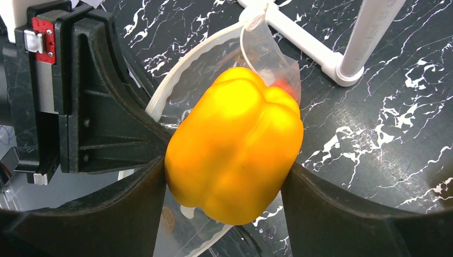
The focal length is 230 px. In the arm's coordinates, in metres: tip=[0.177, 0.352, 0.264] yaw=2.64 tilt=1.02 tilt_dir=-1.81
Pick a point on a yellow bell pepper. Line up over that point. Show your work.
Yellow bell pepper: pixel (235, 144)
Spot straight below the gripper: (223, 160)
Offset right in the picture ≈ 0.020 m
Offset up in the picture ≈ 0.009 m
Picture right, in the arm's axes = (cos(yaw), sin(yaw)) = (cos(2.64), sin(2.64)) = (-0.877, 0.481)
Picture up, in the arm's axes = (-sin(yaw), cos(yaw)) = (-0.481, -0.877)
Move = offset right · picture right + offset up · picture up = 0.020 · (-0.877, 0.481) + 0.009 · (-0.481, -0.877) = (-0.022, 0.002) m
New position = tip + move = (0.177, 0.352) + (-0.022, 0.002) = (0.155, 0.354) m
Distance to move = √((-0.022)² + 0.002²) = 0.022 m
Already lined up (within 0.02 m)? 0.022 ≥ 0.02, so no
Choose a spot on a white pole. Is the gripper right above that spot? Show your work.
White pole: pixel (378, 12)
Spot straight below the gripper: (223, 160)
Offset right in the picture ≈ 0.100 m
Offset up in the picture ≈ 0.099 m
Picture right, in the arm's axes = (cos(yaw), sin(yaw)) = (cos(2.64), sin(2.64)) = (-0.877, 0.481)
Picture up, in the arm's axes = (-sin(yaw), cos(yaw)) = (-0.481, -0.877)
Move = offset right · picture right + offset up · picture up = 0.100 · (-0.877, 0.481) + 0.099 · (-0.481, -0.877) = (-0.135, -0.039) m
New position = tip + move = (0.177, 0.352) + (-0.135, -0.039) = (0.042, 0.313) m
Distance to move = √((-0.135)² + (-0.039)²) = 0.141 m
Lined up (within 0.02 m)? 0.141 ≥ 0.02, so no
